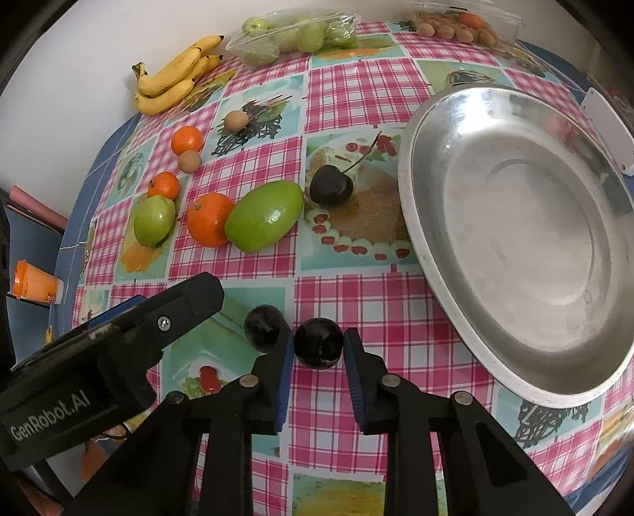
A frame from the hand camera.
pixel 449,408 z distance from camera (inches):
2.4
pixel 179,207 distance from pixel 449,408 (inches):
10.2
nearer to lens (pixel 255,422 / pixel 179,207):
pixel 255,422
